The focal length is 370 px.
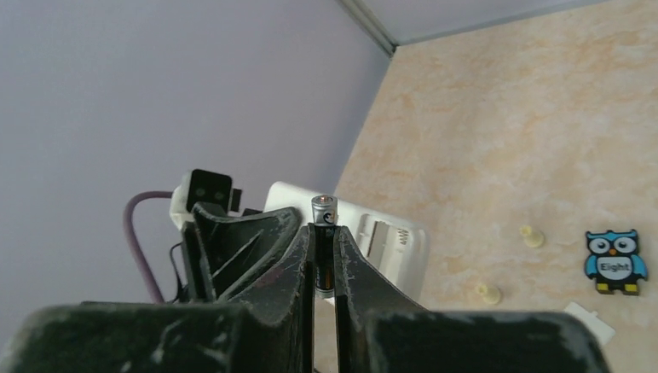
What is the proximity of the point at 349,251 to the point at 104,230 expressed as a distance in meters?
0.59

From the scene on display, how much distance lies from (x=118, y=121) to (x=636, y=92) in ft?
2.44

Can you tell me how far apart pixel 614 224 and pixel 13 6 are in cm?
80.7

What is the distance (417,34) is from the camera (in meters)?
0.85

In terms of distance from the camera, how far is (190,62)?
0.64m

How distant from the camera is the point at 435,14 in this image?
0.77 metres

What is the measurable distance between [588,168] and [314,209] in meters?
0.47

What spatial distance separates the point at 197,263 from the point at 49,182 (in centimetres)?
41.2

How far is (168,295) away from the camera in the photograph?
65.8 centimetres

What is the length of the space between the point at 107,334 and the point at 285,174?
0.75m

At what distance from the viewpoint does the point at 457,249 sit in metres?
0.55

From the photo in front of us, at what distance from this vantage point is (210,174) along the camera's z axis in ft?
1.10

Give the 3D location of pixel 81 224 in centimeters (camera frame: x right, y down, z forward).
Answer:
(-37.7, 5.8, 56.5)

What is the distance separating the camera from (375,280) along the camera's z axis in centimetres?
9.1

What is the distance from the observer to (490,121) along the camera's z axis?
0.60 meters

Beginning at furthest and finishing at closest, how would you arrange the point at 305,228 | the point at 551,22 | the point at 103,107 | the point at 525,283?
the point at 551,22 > the point at 103,107 > the point at 525,283 > the point at 305,228

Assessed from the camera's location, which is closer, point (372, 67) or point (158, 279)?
point (158, 279)

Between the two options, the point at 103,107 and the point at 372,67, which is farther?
the point at 372,67

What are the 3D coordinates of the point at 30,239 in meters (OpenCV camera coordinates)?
(-0.424, 0.075, 0.527)

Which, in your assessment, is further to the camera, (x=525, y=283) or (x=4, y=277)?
(x=4, y=277)

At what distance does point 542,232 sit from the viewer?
474 millimetres

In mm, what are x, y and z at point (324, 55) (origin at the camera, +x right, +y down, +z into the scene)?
(-10, -291, 813)

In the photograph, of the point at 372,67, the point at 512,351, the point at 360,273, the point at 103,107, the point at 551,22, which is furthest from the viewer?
the point at 372,67
